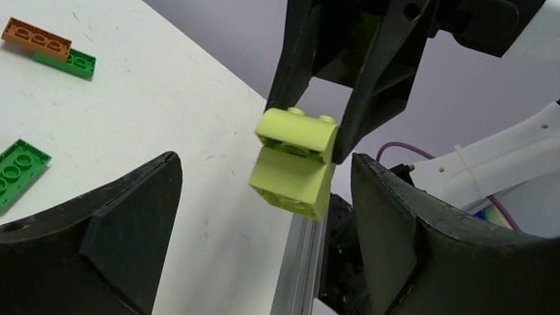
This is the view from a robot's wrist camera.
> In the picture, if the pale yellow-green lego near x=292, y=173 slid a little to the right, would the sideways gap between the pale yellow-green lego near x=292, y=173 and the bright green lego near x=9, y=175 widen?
yes
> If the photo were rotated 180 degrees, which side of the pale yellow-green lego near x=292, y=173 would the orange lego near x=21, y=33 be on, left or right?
right
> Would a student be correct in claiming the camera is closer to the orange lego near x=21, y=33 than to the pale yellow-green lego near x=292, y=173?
no
